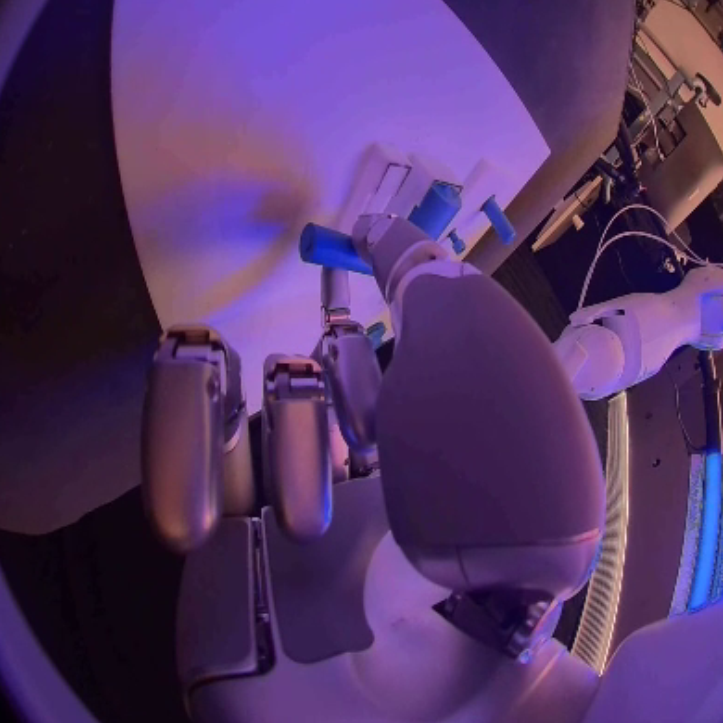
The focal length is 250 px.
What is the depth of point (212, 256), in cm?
10.1
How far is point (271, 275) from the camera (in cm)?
14.1
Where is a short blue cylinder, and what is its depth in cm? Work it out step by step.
Position in the image: (440, 204)
Endpoints: (423, 198), (452, 219)
Span in the image = sqrt((452 - 423)^2 + (219 - 198)^2) = 36 px
Actual span: about 2.2 cm
Distance = focal length * actual span / span in the image = 250 * 2.2 / 36 = 15.3 cm
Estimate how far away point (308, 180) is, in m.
0.108
